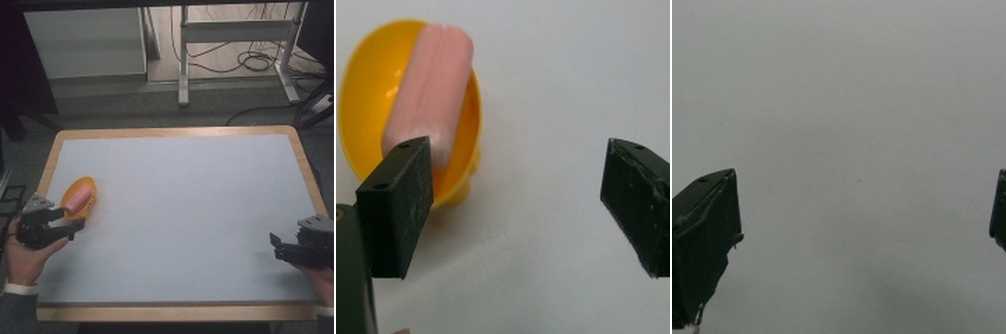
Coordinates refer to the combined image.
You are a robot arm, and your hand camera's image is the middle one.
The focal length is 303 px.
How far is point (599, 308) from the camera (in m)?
0.165
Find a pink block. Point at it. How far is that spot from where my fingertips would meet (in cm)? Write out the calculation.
Where the fingertips would meet: pixel (512, 154), depth ≈ 10.8 cm
Pink block: pixel (431, 89), depth ≈ 14.4 cm
Forward = object depth - fingertip depth = 14.4 - 10.8 = 3.6 cm
Right of the fingertips ≈ -3.7 cm
Down from the fingertips ≈ -3.2 cm
Straight-line distance = √(forward² + right² + down²) = √(3.6² + (-3.7)² + (-3.2)²) = 6.1 cm
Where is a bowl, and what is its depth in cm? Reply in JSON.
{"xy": [360, 104], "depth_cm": 17.2}
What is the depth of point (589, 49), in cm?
27.5
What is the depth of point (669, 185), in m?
0.077
